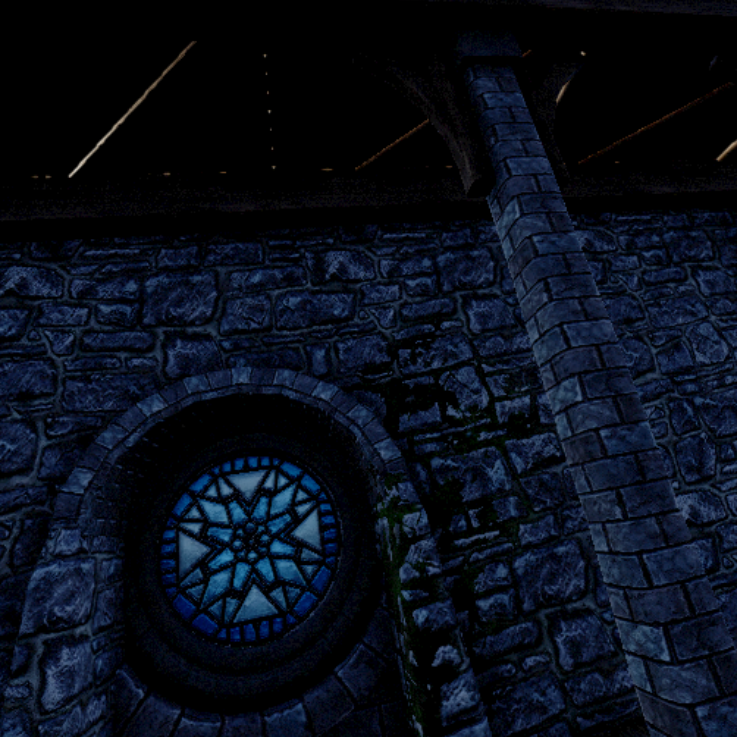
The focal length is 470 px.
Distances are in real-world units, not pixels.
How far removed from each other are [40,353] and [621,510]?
5.45m

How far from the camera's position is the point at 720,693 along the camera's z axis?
2104 millimetres

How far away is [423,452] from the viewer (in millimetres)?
5140

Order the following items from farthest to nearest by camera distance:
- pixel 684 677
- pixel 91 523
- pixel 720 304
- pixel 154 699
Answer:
pixel 720 304 > pixel 154 699 > pixel 91 523 > pixel 684 677

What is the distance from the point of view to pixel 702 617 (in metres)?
2.21

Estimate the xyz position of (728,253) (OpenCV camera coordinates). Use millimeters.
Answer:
(5345, -1718, 6716)

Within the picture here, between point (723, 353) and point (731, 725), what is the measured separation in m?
5.40

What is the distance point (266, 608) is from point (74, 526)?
225 centimetres

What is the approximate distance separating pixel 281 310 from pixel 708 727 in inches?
189

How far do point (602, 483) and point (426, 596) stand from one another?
258cm

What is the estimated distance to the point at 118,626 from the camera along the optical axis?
5.05 meters

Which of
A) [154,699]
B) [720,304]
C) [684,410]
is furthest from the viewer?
[720,304]

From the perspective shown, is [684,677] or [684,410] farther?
[684,410]

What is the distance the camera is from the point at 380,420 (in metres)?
5.21

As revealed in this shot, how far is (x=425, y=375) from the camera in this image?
545 cm

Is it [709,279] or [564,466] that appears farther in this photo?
[709,279]

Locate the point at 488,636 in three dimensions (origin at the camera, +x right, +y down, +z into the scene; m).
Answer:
(1.16, 2.55, 4.62)

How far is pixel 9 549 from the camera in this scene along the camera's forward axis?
439 centimetres

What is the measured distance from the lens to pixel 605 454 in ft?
7.99

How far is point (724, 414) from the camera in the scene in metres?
5.77

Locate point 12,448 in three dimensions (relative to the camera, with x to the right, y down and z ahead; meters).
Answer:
(-3.41, 0.75, 4.66)

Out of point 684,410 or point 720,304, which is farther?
point 720,304

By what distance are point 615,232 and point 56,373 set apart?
23.8ft
